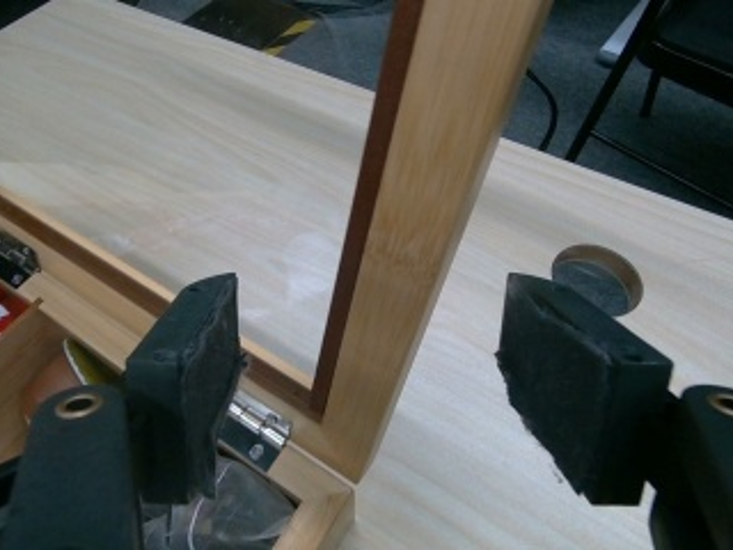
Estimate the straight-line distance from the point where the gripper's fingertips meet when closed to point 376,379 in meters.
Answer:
0.031

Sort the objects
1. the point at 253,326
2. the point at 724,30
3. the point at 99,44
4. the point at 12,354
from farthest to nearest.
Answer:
the point at 724,30
the point at 99,44
the point at 253,326
the point at 12,354

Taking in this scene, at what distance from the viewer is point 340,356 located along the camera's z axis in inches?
5.44

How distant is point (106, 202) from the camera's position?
324mm

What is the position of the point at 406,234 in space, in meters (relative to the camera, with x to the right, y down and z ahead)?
(0.008, -0.009, 0.108)

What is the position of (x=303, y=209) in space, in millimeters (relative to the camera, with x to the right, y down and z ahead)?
(-42, -43, 323)

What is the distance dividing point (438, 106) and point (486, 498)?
197 mm

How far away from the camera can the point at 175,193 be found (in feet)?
1.081

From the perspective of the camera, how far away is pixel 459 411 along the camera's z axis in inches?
9.96

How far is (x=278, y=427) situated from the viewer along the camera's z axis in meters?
0.171

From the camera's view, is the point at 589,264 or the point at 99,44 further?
the point at 99,44

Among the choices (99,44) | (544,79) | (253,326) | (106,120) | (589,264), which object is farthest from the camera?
(544,79)

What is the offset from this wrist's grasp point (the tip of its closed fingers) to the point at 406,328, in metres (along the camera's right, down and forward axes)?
(0.010, 0.007, 0.008)

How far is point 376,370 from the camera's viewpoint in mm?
133

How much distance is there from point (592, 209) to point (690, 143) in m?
1.168

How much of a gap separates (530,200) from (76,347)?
0.898ft

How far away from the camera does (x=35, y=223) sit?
0.655ft

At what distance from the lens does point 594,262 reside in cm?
31.2

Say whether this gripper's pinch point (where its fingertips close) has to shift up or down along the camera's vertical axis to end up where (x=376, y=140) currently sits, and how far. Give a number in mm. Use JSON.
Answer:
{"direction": "up", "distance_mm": 34}

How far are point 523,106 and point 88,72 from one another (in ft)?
3.854

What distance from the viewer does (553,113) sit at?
4.346 ft

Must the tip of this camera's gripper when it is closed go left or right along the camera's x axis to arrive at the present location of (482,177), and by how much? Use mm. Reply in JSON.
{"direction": "right", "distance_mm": 23}

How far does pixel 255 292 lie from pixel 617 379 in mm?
239

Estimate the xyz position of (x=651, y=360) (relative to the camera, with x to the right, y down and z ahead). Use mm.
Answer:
(38, 11, 69)

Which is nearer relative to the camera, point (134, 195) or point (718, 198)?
point (134, 195)

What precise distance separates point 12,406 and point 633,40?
3.322ft

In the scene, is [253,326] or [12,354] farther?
[253,326]
